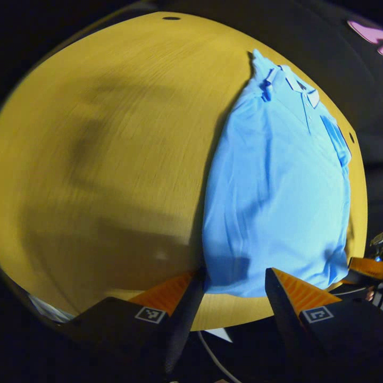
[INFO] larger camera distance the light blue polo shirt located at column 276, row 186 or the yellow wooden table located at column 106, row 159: The light blue polo shirt.
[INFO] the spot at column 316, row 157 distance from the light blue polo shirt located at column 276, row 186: 5.8 in.
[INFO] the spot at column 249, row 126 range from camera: 6.7 in.
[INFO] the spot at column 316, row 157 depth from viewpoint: 9.2 in.
